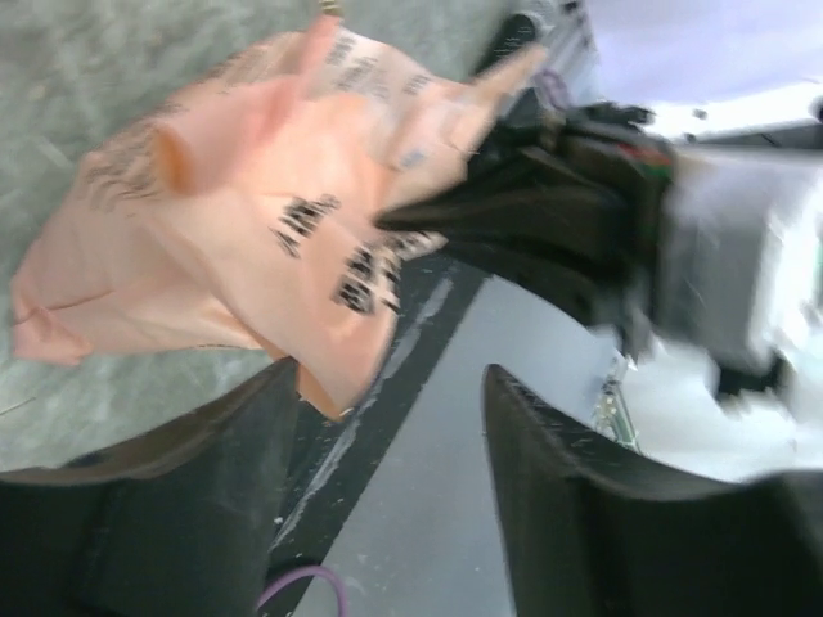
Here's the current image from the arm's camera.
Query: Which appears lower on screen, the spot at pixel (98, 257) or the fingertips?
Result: the fingertips
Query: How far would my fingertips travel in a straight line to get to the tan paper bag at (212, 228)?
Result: 8 centimetres
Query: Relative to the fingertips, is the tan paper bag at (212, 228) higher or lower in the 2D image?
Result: higher
